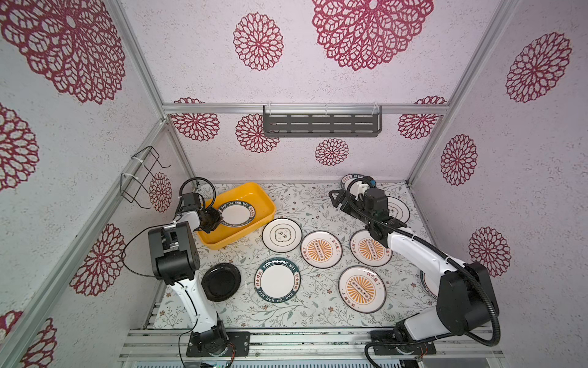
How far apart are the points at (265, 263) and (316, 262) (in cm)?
20.9
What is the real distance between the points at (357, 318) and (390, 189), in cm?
70.2
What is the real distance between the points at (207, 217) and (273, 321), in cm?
45.4
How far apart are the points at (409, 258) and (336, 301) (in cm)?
38.2
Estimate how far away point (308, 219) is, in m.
1.092
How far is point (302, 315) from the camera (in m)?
0.814
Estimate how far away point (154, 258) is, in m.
0.536
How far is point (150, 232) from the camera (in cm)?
55.2
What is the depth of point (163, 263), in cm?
53.4
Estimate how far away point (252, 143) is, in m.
1.111
